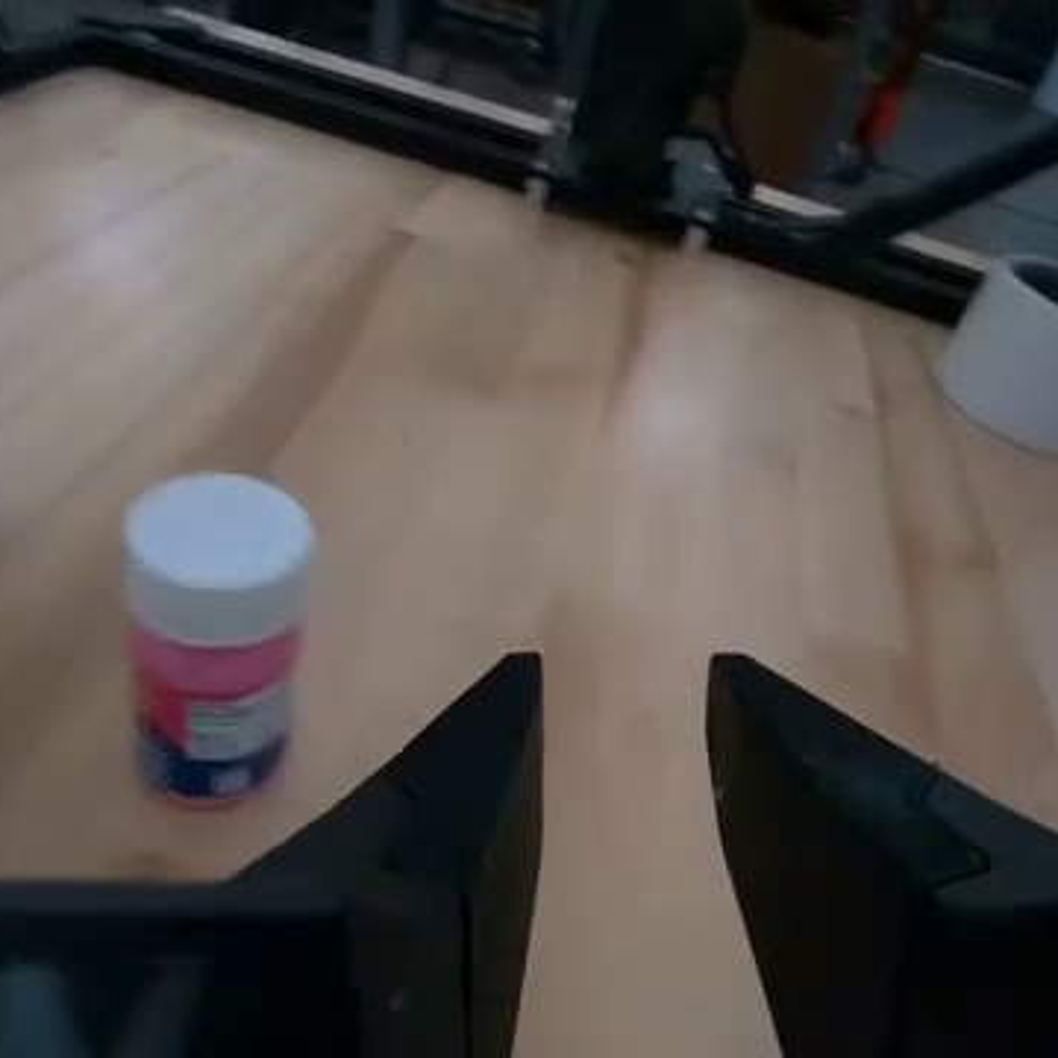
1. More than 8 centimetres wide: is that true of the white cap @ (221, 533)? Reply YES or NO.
NO.
